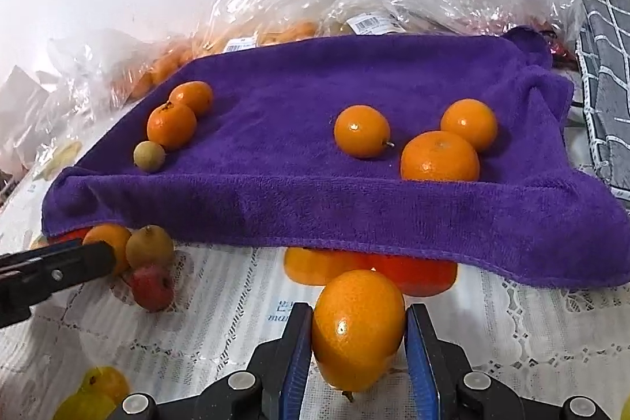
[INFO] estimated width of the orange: 1 inch
